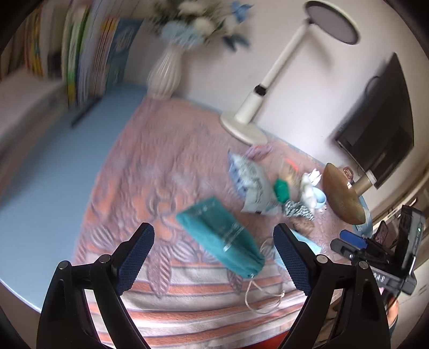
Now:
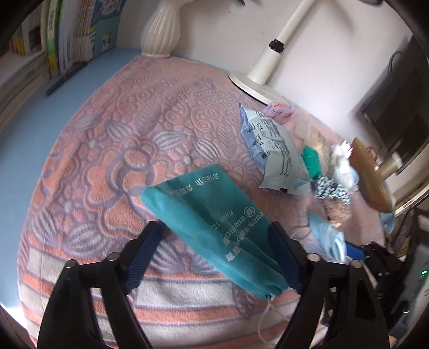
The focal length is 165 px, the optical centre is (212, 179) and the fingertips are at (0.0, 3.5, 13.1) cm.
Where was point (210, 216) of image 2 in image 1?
[213, 228]
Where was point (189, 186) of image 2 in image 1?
[199, 210]
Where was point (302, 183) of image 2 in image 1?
[272, 207]
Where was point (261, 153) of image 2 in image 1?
[242, 187]
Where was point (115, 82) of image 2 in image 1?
[135, 127]
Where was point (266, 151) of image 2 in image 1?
[246, 186]
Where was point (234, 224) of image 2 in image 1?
[227, 233]
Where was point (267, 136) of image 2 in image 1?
[247, 175]
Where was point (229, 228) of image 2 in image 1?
[224, 235]
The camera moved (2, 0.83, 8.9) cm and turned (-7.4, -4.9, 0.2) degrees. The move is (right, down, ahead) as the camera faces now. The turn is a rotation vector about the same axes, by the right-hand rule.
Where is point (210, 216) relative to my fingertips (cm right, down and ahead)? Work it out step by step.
Same point in image 1: (213, 228)
Lens distortion: small
Corrected for the turn = (213, 228) rotated by (7.4, 4.9, -0.2) degrees = (227, 206)
Shift in x = 227 - 210 = 17 px
Pixels from centre = 227 - 212 = 15 px
Depth = (focal length * move right - pixels from centre * move ahead) / shift = (165 * 2 - 15 * 8.9) / 17 = (330 - 133.5) / 17 = 196.5 / 17 = 11.6 cm
Right of the camera = (x - centre x) * depth / focal length = (210 - 212) * 11.6 / 165 = -0.1 cm
Down from the camera = (y - centre y) * depth / focal length = (216 - 179) * 11.6 / 165 = 2.6 cm
Offset = (right, down, depth) - fingertips = (-0.1, 2.6, 11.6) - (0.0, 3.5, 13.1) = (-0.1, -0.9, -1.5) cm
If I closed now, would that point be between the fingertips? maybe
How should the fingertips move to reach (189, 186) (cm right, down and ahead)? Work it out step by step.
Same point in image 1: (199, 210)
Lens distortion: small
Corrected for the turn = (199, 210) rotated by (7.4, 4.9, -0.2) degrees = (213, 188)
Shift in x = 213 - 189 = 24 px
Pixels from centre = 213 - 212 = 1 px
Depth = (focal length * move right - pixels from centre * move ahead) / shift = (165 * 2 - 1 * 8.9) / 24 = (330 - 8.9) / 24 = 321.1 / 24 = 13.4 cm
Right of the camera = (x - centre x) * depth / focal length = (189 - 212) * 13.4 / 165 = -1.9 cm
Down from the camera = (y - centre y) * depth / focal length = (186 - 179) * 13.4 / 165 = 0.6 cm
Offset = (right, down, depth) - fingertips = (-1.9, 0.6, 13.4) - (0.0, 3.5, 13.1) = (-1.9, -2.9, 0.3) cm
If I closed now, would that point be between the fingertips? no
